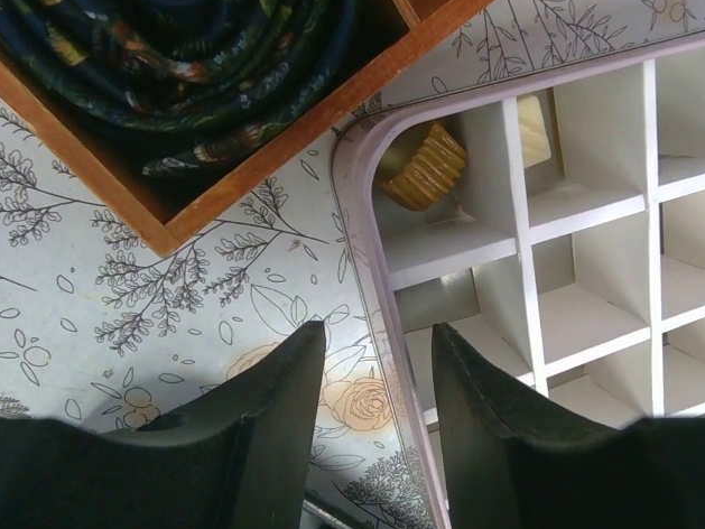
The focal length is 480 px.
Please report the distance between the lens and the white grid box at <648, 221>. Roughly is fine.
146 mm
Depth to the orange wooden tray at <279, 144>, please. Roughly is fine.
124 mm
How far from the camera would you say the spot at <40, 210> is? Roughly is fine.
164 mm
